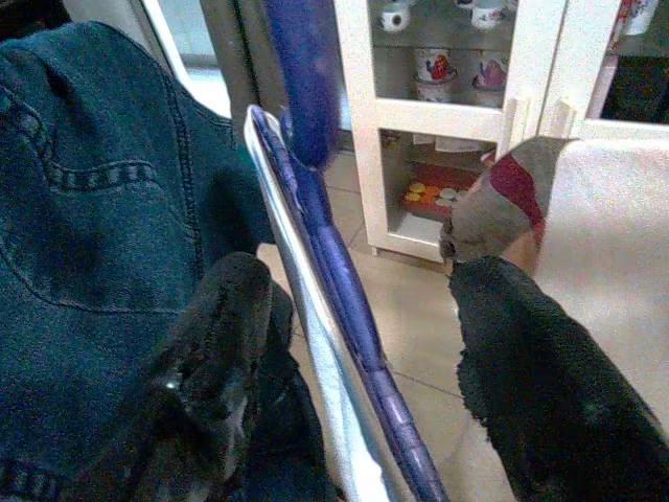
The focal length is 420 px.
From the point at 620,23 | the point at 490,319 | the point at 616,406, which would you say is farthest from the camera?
the point at 620,23

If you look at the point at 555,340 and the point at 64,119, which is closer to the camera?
the point at 555,340

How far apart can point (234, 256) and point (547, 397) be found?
68 millimetres

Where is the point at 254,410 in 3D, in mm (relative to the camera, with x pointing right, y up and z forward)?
(-14, -28, 74)

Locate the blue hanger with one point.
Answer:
(335,261)

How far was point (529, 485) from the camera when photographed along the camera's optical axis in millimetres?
66

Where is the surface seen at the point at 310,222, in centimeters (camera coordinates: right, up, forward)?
(-0.7, 0.7, 12.6)

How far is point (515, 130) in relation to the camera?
73.3cm

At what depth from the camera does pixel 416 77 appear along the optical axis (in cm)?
86.2

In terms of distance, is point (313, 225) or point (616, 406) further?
point (313, 225)

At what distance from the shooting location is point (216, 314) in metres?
0.07

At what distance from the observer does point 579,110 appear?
663 millimetres

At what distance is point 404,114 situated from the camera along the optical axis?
83.5 centimetres

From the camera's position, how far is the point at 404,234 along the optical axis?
1.08m

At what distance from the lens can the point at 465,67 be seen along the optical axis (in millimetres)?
806

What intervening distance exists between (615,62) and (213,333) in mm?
763

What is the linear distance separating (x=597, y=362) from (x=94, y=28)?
0.847 ft

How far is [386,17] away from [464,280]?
780 millimetres
